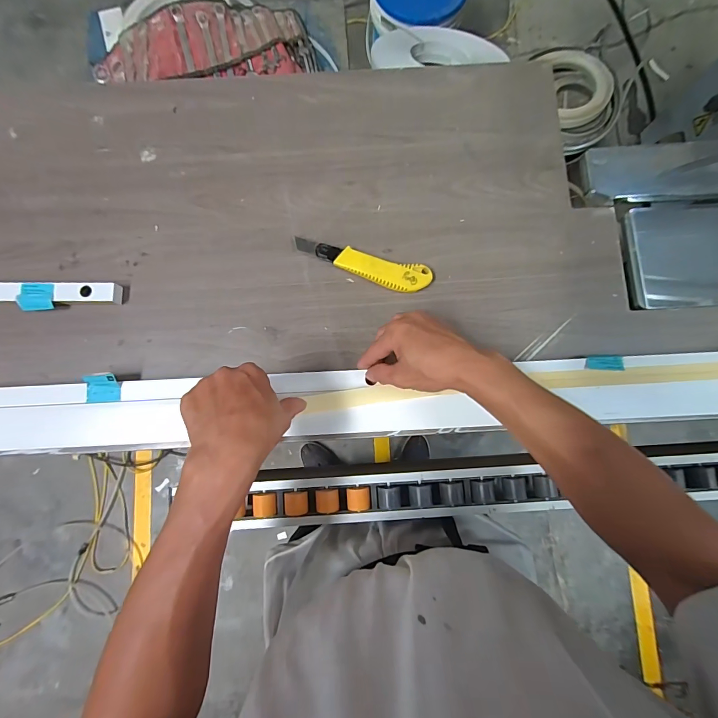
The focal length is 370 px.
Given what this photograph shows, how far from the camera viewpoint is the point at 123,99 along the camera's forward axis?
0.500 meters

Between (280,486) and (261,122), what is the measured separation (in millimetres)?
478

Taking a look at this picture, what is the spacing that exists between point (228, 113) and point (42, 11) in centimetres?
186.2

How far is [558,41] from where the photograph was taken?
4.934 ft

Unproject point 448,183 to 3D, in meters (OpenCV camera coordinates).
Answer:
(0.118, -0.230, 0.481)

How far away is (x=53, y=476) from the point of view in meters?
1.312

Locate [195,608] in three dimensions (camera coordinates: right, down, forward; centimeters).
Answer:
(-11.8, 18.0, 26.4)

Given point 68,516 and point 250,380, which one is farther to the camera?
point 68,516

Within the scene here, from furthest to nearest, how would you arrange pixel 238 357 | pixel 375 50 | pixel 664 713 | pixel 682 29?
pixel 682 29, pixel 375 50, pixel 238 357, pixel 664 713

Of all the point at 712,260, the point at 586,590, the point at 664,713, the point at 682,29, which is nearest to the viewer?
the point at 664,713

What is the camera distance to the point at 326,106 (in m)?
0.493

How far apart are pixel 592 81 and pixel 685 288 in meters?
0.604

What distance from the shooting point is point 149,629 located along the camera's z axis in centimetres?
25.1

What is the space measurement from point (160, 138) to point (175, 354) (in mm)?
295

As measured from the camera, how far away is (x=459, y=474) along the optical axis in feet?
1.482

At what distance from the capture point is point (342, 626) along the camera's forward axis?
28.4 centimetres

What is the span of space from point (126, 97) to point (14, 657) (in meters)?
1.771

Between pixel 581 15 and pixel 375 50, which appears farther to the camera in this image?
pixel 581 15

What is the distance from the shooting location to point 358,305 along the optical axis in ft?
1.523

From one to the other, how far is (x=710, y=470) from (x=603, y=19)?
6.260 ft

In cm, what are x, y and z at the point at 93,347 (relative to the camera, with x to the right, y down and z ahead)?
(-33.0, -1.4, 45.6)

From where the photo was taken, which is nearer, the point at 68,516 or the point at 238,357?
the point at 238,357

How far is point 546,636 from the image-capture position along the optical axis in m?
0.270
